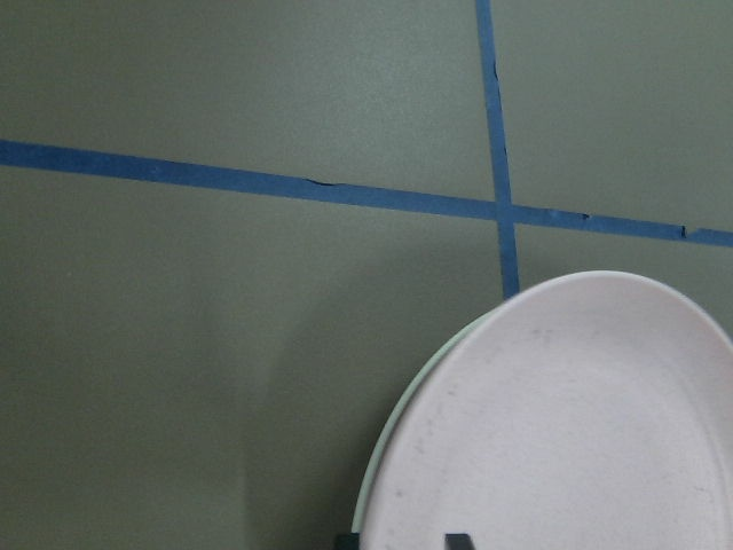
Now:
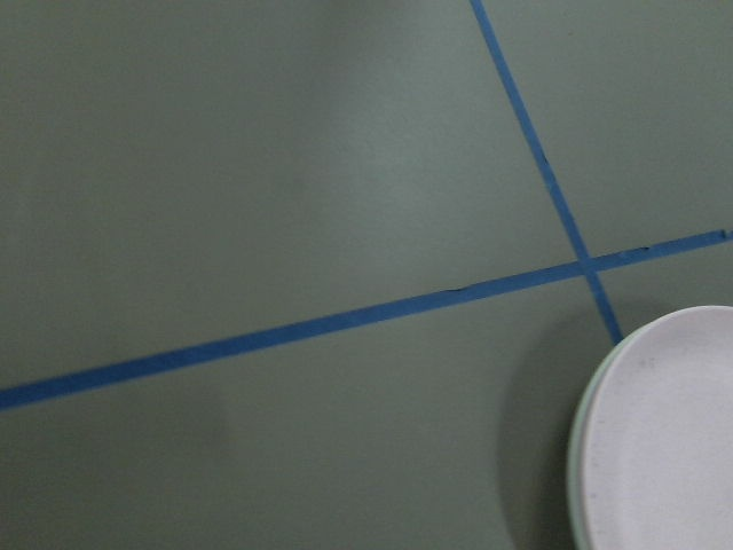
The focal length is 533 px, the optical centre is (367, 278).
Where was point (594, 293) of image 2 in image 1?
[501, 247]
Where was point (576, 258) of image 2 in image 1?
[494, 199]
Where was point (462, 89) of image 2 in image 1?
out of view
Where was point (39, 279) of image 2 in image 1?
out of view
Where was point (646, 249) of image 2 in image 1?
[585, 217]
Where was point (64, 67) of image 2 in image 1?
out of view
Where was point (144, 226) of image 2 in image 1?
out of view
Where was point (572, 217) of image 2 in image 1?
[505, 147]
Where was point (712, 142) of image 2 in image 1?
[705, 127]
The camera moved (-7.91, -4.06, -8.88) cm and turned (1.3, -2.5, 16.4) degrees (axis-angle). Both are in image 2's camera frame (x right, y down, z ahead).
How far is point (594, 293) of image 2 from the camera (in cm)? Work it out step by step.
Match in image 1: (501, 247)
Lens distortion: small
Without the rotation = (501, 247) rotated by (-1.3, 2.5, -16.4) degrees = (513, 218)
Disparity in x = 513 - 594 = -81 px
Pixels from centre = 513 - 367 = 146 px
Depth = (focal length * move right - pixels from centre * move ahead) / disparity = (533 * (-7.91) - 146 * (-8.88)) / (-81) = (-4216.03 - (-1296.48)) / (-81) = -2919.55 / (-81) = 36.0 cm
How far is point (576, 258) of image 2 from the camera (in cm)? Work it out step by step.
Match in image 1: (494, 199)
Lens distortion: small
Without the rotation = (494, 199) rotated by (-1.3, 2.5, -16.4) degrees = (492, 174)
Disparity in x = 492 - 576 = -84 px
Pixels from centre = 492 - 367 = 125 px
Depth = (focal length * move right - pixels from centre * move ahead) / disparity = (533 * (-7.91) - 125 * (-8.88)) / (-84) = (-4216.03 - (-1110)) / (-84) = -3106.03 / (-84) = 37.0 cm
